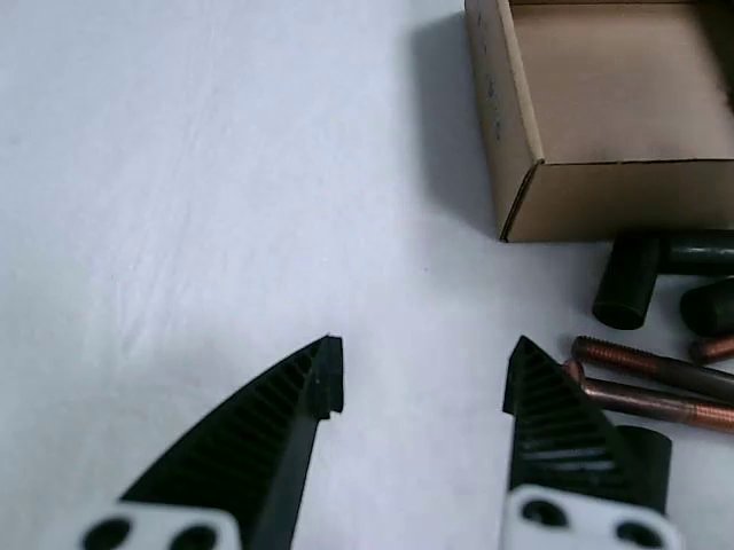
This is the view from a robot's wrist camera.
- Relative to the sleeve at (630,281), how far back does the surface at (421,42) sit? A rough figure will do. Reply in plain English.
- Along the depth axis, the surface at (421,42) lies beyond the sleeve at (630,281) by 9 cm.
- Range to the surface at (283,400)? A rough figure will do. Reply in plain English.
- The camera sees the surface at (283,400) at a depth of 11 cm.
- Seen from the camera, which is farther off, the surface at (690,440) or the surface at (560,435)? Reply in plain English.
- Of the two, the surface at (690,440) and the surface at (560,435), the farther is the surface at (690,440).
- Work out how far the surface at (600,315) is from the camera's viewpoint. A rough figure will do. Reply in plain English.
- The distance between the lens and the surface at (600,315) is 19 cm.
